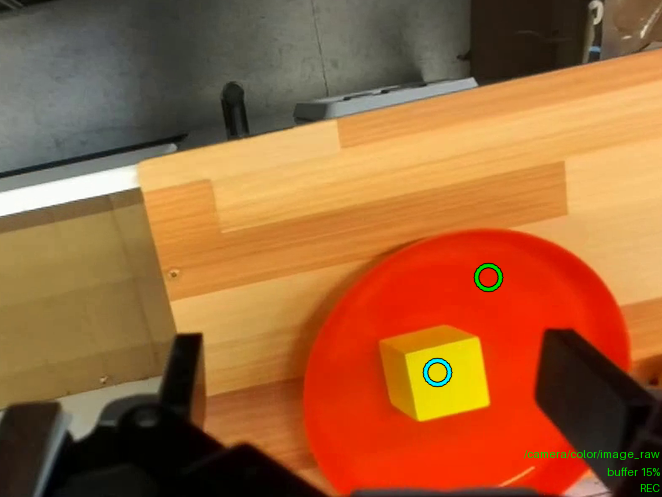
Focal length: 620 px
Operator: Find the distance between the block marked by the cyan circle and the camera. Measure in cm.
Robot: 34.3 cm
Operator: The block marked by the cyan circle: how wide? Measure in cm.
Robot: 5.7 cm
